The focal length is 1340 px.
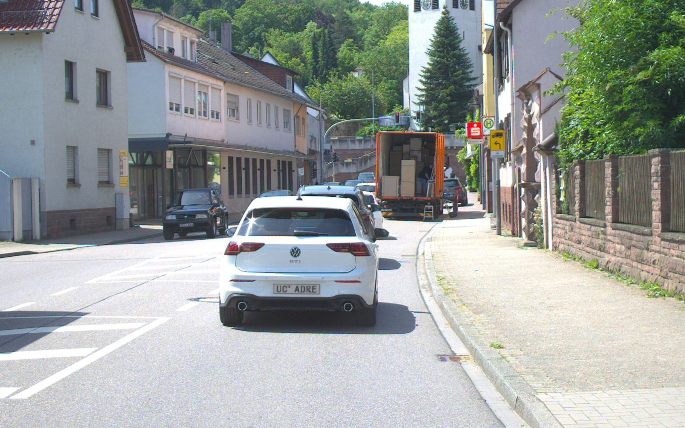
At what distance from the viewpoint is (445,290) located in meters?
19.5

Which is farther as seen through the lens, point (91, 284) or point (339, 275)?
point (91, 284)

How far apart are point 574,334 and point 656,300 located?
3379mm

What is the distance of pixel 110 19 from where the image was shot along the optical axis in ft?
161

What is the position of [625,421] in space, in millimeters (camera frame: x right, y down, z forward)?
(1778, 1292, 8410)

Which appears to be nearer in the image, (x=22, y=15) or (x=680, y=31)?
(x=680, y=31)

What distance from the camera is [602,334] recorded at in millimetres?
13210

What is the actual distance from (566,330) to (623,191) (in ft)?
24.6

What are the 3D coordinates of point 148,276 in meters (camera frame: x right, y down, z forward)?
(-3.39, 1.08, 23.44)

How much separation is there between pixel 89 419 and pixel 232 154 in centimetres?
5894

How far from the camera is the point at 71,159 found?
4508 cm

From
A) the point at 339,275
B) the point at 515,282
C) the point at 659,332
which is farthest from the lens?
the point at 515,282

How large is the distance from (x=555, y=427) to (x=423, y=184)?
50.9 metres

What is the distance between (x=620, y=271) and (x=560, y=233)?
27.9 ft

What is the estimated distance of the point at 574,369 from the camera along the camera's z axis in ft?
35.4

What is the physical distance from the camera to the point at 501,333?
13578mm

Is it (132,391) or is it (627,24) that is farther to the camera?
(627,24)

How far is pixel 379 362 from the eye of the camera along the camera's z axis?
11.8 meters

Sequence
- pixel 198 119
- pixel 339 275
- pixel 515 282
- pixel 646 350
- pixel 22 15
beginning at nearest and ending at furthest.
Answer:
pixel 646 350, pixel 339 275, pixel 515 282, pixel 22 15, pixel 198 119

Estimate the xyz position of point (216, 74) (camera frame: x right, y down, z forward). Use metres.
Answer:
(-5.97, -6.58, 63.29)

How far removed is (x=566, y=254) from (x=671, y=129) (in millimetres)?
6614

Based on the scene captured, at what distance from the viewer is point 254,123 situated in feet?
236

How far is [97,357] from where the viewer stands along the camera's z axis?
39.4 ft
